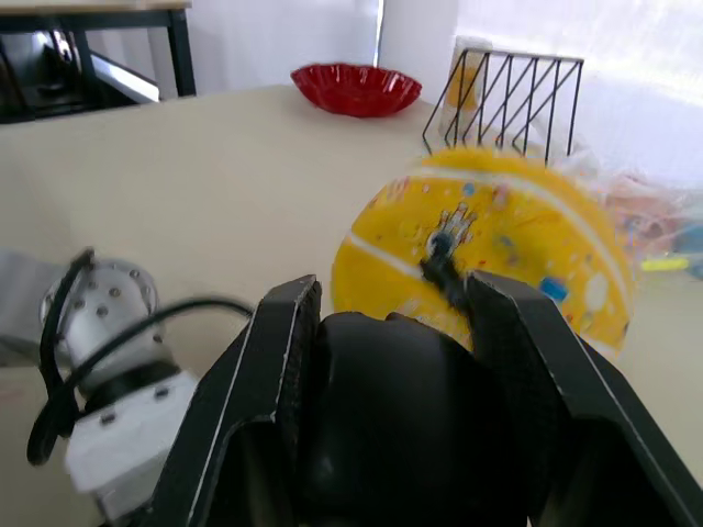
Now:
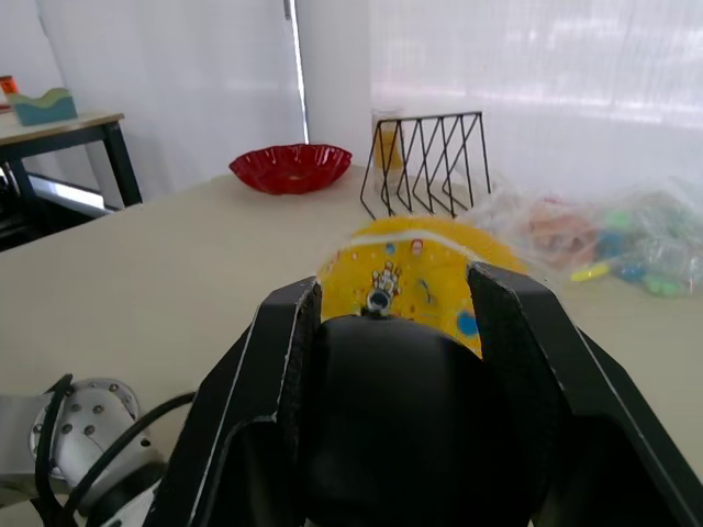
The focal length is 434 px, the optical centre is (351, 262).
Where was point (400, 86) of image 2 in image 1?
[493, 17]
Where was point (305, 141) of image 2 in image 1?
[374, 64]
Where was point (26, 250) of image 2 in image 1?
[76, 124]
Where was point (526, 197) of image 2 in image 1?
[608, 168]
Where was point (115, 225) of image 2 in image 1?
[166, 115]
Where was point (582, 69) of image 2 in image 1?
out of view
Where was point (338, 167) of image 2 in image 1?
[406, 97]
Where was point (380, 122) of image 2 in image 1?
[466, 51]
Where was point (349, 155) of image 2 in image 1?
[419, 86]
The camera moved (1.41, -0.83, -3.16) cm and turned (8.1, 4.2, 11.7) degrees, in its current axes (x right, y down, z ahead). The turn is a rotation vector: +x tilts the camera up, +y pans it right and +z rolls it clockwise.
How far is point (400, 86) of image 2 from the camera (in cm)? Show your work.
Match in image 1: (493, 17)
Lens distortion: small
Corrected for the turn = (493, 17) rotated by (-8.1, -4.2, -11.7) degrees = (409, 77)
Parallax in x = 409 - 400 = 9 px, too small to triangulate
Estimated depth ~ 88.5 cm
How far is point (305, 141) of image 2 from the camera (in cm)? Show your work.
Match in image 1: (374, 64)
Lens distortion: small
Corrected for the turn = (374, 64) rotated by (-8.1, -4.2, -11.7) degrees = (309, 136)
Parallax in y = 136 - 141 = -5 px, too small to triangulate
Estimated depth ~ 109.7 cm
